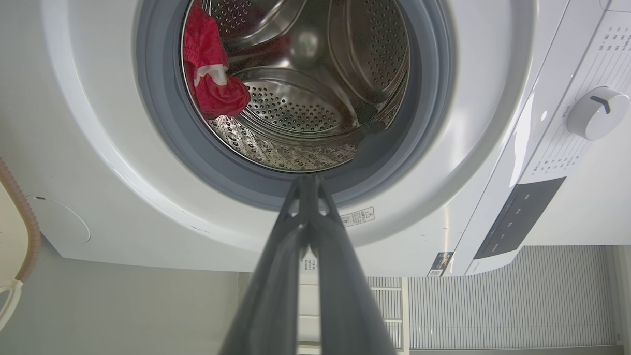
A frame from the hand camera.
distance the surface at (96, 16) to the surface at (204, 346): 1324 millimetres
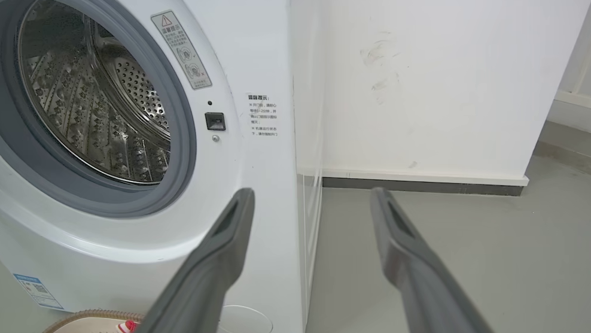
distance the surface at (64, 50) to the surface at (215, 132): 479 millimetres
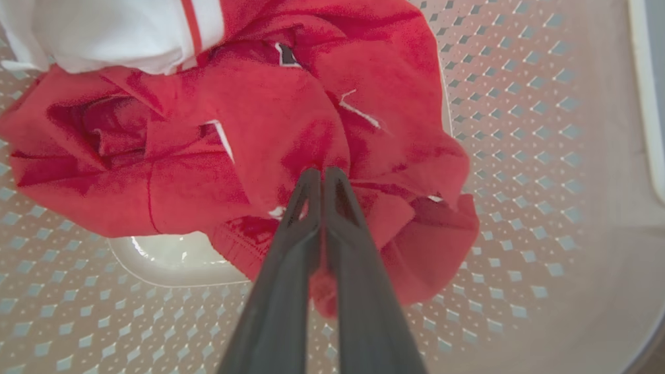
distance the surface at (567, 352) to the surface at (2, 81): 285 millimetres
